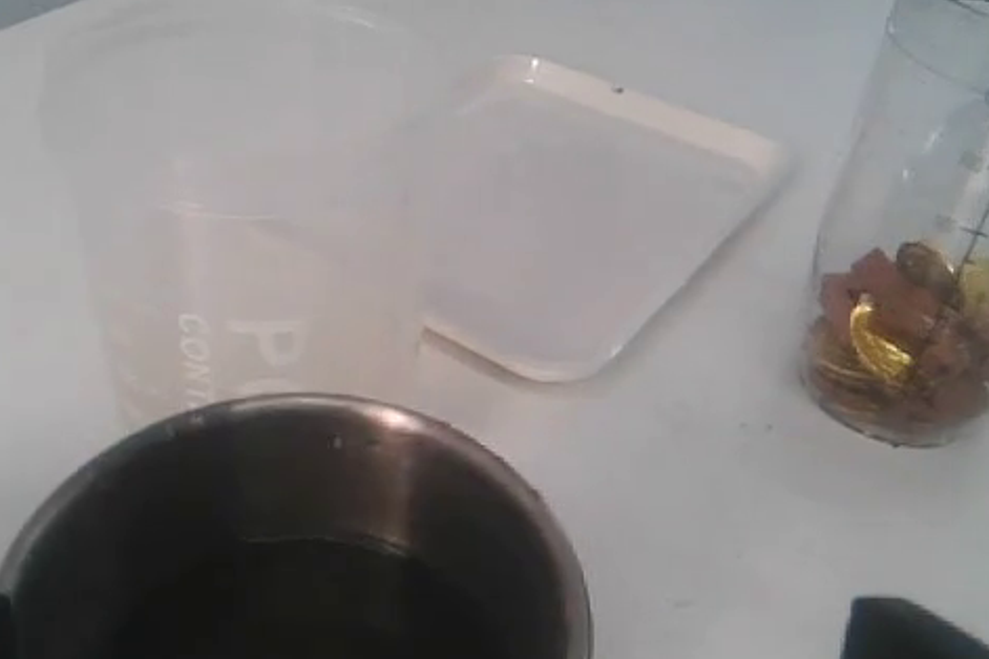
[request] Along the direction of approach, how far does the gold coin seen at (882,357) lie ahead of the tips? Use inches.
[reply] 9.0
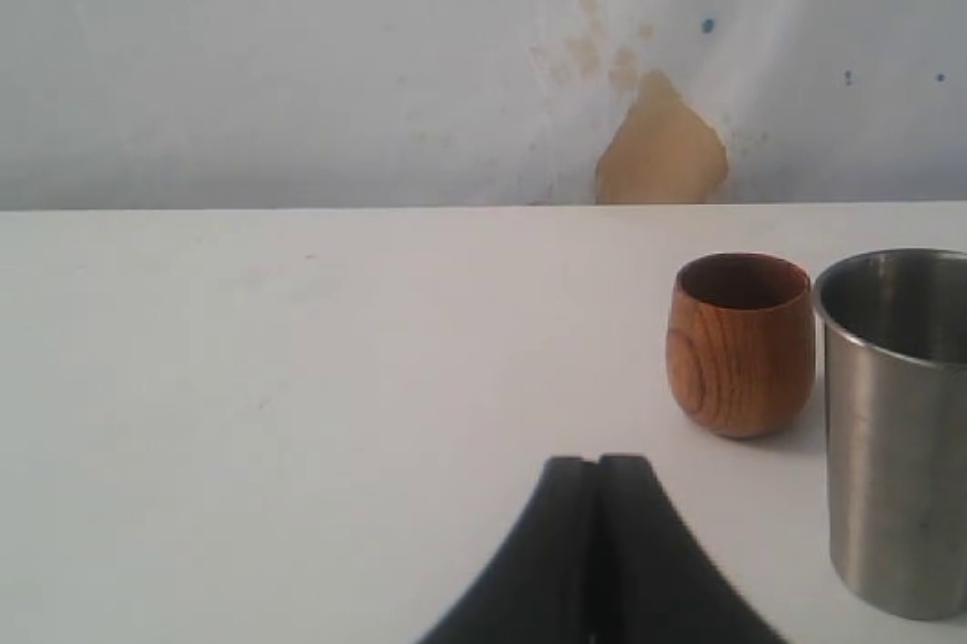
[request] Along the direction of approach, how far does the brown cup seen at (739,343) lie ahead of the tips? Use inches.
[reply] 10.5
